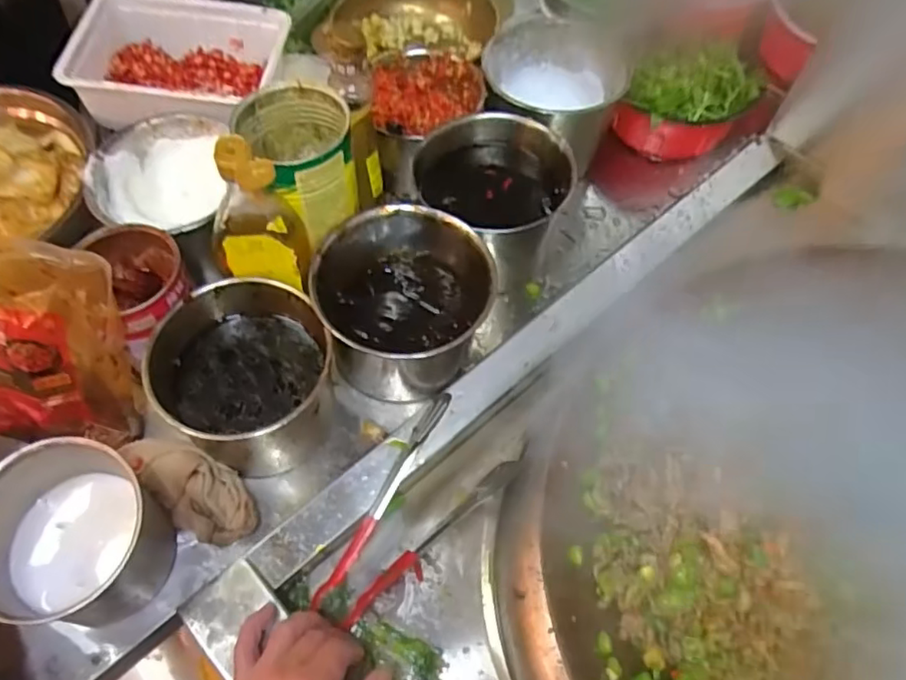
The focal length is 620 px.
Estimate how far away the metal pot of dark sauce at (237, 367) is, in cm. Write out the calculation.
Edges: (243, 278), (243, 478)
True size: about 17.7 cm
Apparent size = 478 - 278 = 200 px
Depth = focal length * true size / apparent size = 620 * 17.7 / 200 = 54.9 cm
